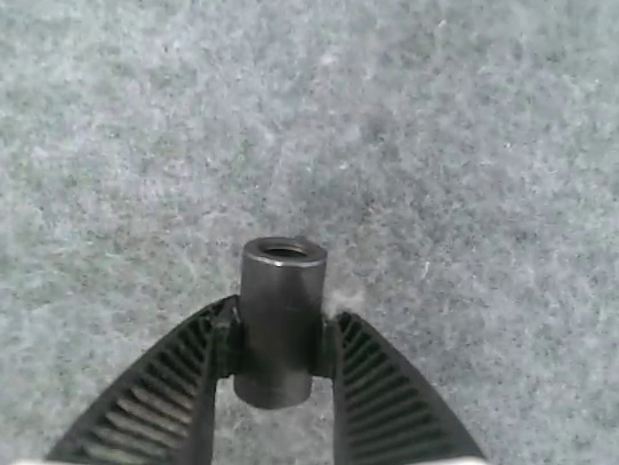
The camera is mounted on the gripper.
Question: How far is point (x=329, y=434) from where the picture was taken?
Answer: 146 mm.

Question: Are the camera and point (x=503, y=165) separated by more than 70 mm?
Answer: Yes.

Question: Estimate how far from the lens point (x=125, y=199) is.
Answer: 140 mm.

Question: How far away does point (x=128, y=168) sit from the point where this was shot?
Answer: 140 mm.

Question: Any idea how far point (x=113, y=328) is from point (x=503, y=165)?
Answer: 120 mm.

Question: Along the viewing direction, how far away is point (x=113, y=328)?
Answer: 139 mm.

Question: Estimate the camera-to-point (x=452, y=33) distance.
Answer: 150 mm.

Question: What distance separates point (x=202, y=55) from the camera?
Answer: 142 mm.

